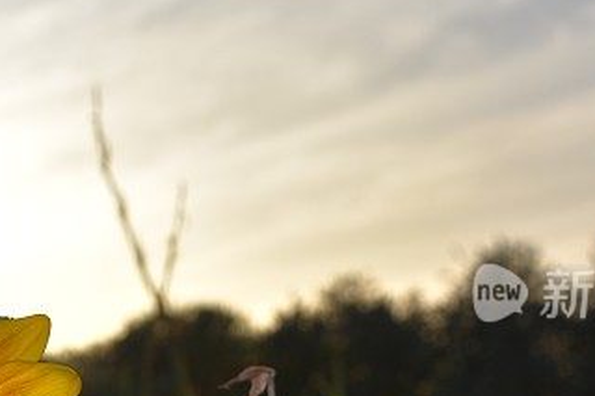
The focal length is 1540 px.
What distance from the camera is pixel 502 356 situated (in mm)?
10760

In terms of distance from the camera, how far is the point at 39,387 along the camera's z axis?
687 millimetres

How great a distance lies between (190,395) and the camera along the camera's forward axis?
238 centimetres

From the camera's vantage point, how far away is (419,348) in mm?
11123

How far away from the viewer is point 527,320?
35.2 feet

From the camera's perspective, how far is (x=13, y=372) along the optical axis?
2.25 feet

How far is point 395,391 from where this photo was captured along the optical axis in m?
11.0

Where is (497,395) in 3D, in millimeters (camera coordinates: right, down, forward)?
(1357, 1347, 10613)

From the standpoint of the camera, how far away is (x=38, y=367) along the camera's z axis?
2.26ft

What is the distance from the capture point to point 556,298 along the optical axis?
2.13 metres
